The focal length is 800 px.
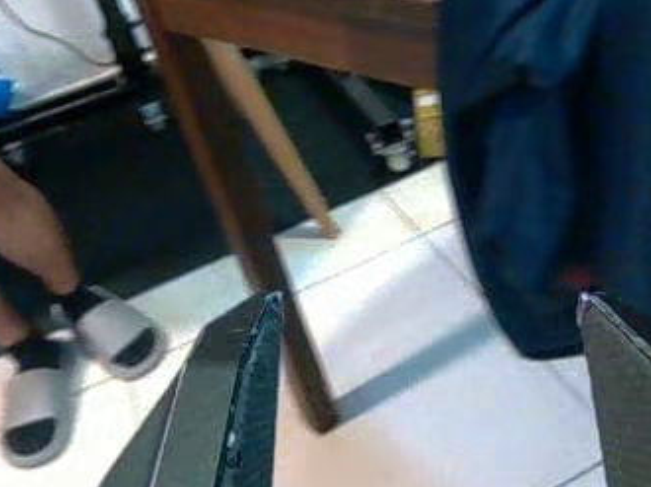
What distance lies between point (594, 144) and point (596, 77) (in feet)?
0.100

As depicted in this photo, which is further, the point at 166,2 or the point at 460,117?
the point at 166,2

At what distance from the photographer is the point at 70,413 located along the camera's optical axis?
1277 millimetres

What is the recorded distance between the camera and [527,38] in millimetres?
316

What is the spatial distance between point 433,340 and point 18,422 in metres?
0.621

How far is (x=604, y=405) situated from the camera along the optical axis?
0.341ft

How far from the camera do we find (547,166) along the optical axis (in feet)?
1.108

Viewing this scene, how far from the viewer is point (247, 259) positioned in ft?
2.998

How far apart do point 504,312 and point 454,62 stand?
0.497 feet

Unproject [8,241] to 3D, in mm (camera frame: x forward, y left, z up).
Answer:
(1162, 449, 4)

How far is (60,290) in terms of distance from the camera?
1.319m

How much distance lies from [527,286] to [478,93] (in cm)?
9.4

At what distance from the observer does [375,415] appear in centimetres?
109.2

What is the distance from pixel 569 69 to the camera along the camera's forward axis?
306 mm

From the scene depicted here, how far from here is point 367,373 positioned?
1159 millimetres

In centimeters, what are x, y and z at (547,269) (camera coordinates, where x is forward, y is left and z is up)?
(36.3, -10.1, -1.2)

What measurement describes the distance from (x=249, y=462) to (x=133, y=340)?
127.3 cm

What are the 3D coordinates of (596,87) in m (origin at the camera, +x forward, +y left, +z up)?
(0.306, -0.106, 0.061)

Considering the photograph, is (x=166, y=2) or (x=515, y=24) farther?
(x=166, y=2)
